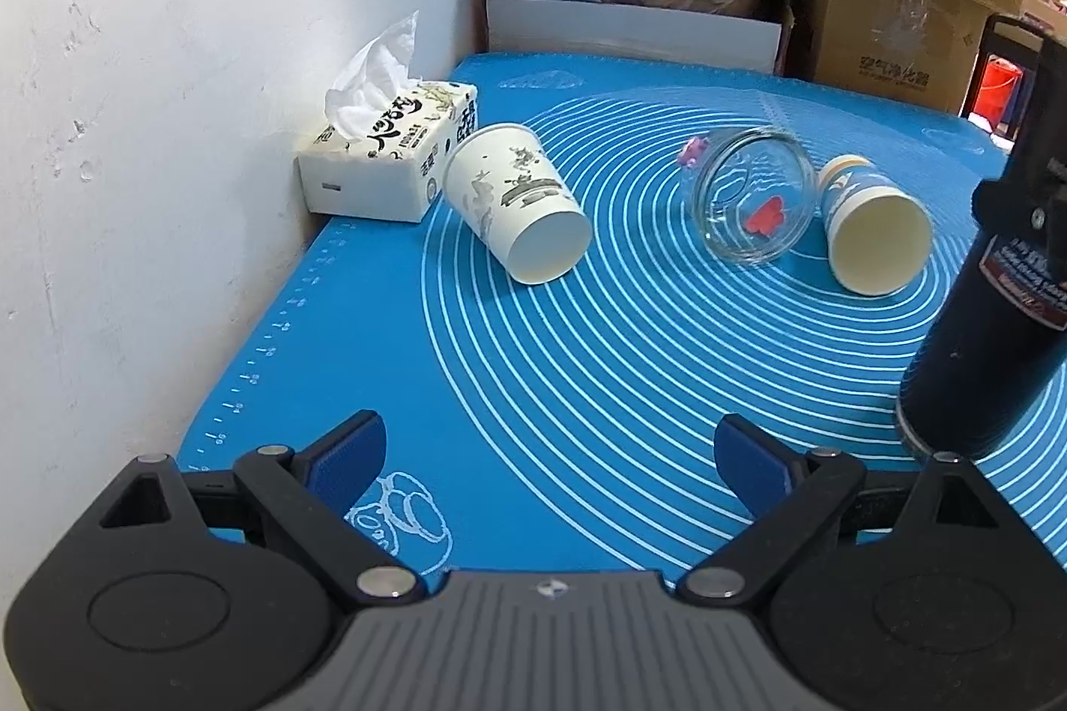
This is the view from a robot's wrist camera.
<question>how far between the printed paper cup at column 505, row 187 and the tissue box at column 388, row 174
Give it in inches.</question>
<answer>3.5</answer>
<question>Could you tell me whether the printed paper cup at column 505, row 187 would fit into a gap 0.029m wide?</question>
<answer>Nope.</answer>
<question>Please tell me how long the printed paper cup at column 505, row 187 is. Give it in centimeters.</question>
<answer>9.7</answer>
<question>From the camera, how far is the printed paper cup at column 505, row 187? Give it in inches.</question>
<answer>11.6</answer>
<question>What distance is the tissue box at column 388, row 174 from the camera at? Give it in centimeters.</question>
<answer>33.6</answer>
